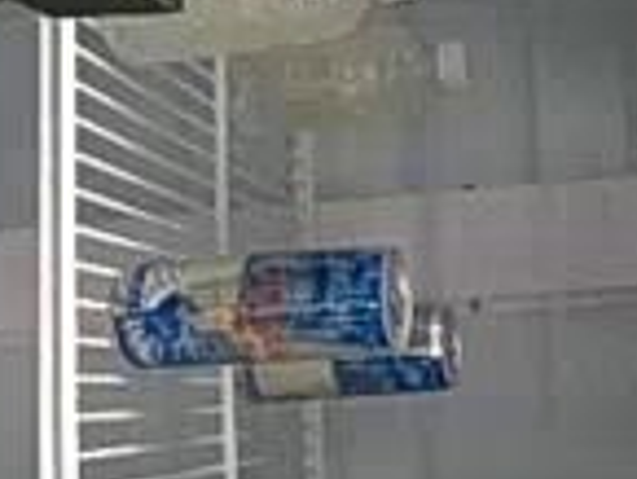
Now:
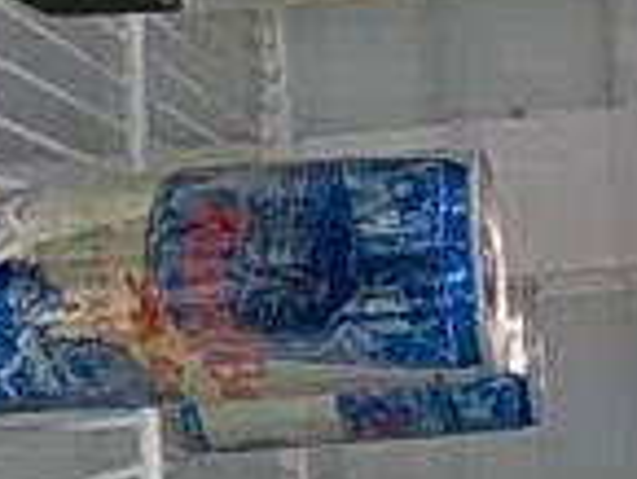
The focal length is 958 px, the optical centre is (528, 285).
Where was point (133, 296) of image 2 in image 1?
[232, 312]
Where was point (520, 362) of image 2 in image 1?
[438, 349]
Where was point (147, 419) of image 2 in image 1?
[226, 377]
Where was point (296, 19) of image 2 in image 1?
[320, 120]
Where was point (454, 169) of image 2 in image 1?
[376, 257]
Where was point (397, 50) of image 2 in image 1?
[388, 142]
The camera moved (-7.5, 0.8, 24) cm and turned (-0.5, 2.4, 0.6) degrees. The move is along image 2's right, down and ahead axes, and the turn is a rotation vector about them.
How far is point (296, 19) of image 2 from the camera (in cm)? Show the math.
In image 1: (320, 120)
Lens distortion: small
Without the rotation = (320, 120) rotated by (0.5, -2.4, -0.6) degrees = (275, 112)
Shift in y = 112 - 19 = 93 px
Pixels from centre = 112 - 285 = -173 px
Depth = (focal length * move down - pixels from centre * move ahead) / shift = (958 * 0.8 - (-173) * 24) / 93 = (766.4 - (-4152)) / 93 = 4918.4 / 93 = 52.9 cm
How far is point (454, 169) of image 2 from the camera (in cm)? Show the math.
In image 1: (376, 257)
Lens distortion: small
Without the rotation = (376, 257) rotated by (0.5, -2.4, -0.6) degrees = (334, 250)
Shift in x = 334 - 454 = -120 px
Pixels from centre = 334 - 528 = -194 px
Depth = (focal length * move right - pixels from centre * move ahead) / shift = (958 * (-7.5) - (-194) * 24) / (-120) = (-7185 - (-4656)) / (-120) = -2529 / (-120) = 21.1 cm
